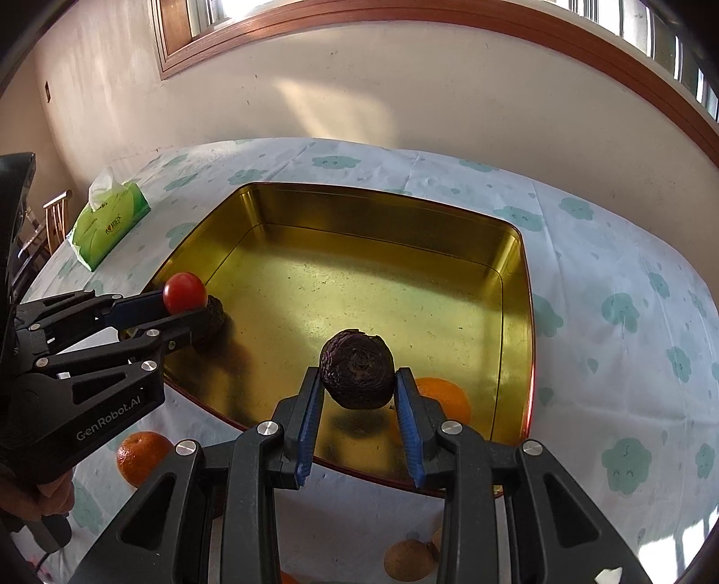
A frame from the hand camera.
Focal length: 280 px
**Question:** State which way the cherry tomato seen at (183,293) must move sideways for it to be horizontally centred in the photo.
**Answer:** right

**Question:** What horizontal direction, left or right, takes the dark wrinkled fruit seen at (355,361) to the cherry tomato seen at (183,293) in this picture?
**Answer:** left

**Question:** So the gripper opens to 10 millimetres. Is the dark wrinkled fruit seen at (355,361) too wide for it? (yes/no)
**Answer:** Yes

